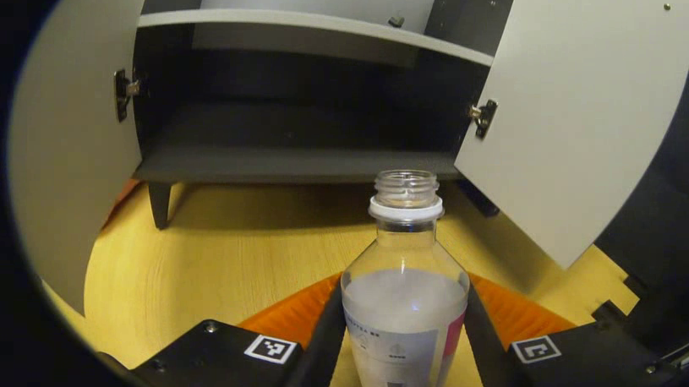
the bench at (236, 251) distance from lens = 0.328 metres
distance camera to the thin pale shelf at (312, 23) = 0.219 metres
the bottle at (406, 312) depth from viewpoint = 0.102 metres
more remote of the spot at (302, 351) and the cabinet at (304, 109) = The cabinet at (304, 109)
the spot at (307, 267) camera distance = 0.325 metres
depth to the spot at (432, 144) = 0.420 metres
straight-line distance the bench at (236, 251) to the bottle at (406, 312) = 0.281 metres
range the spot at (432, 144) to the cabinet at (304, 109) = 0.245 metres
